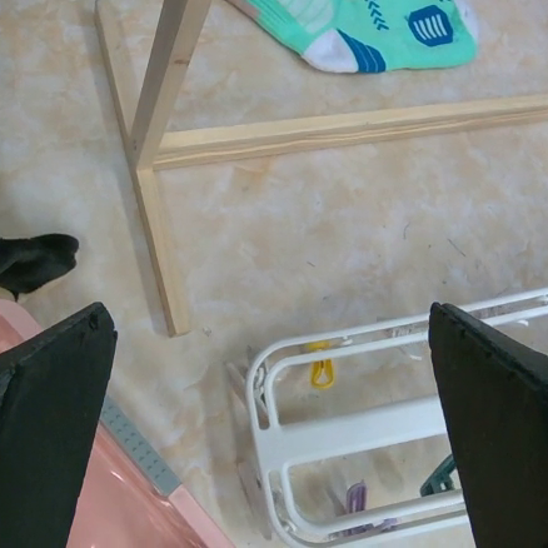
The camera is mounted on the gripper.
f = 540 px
Input: I need to center on the pink basket @ <126, 517>. Shift left or right?
Output: Left
Input: What depth would a depth sensor at the camera report for the pink basket @ <126, 517>? No need to be exact.
Output: 0.35 metres
